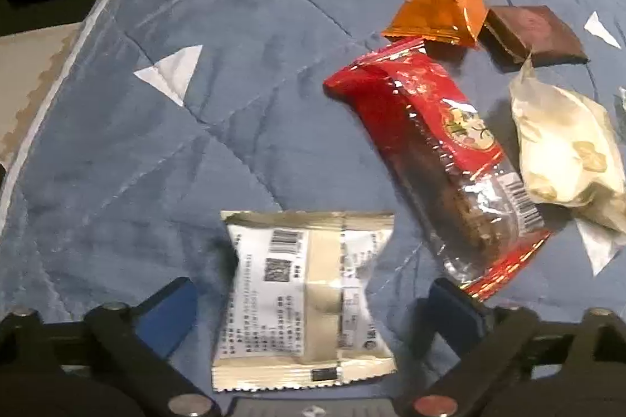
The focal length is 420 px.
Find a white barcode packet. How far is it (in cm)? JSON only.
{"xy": [309, 283], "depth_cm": 13.8}
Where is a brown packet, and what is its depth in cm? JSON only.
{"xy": [532, 34], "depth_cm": 23.5}
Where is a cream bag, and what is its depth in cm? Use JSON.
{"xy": [570, 155], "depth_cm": 17.6}
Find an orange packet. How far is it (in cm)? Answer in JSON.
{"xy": [447, 5], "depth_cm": 21.4}
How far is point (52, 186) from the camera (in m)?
0.18
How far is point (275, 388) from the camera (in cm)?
13.4
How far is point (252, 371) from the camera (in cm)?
13.6
